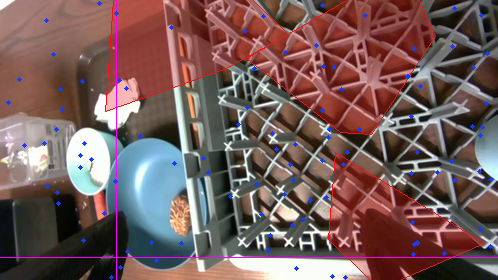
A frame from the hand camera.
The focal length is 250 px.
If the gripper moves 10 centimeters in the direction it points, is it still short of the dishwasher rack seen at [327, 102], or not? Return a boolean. true
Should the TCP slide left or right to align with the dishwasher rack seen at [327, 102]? For alignment with the dishwasher rack seen at [327, 102], the direction of travel is right.
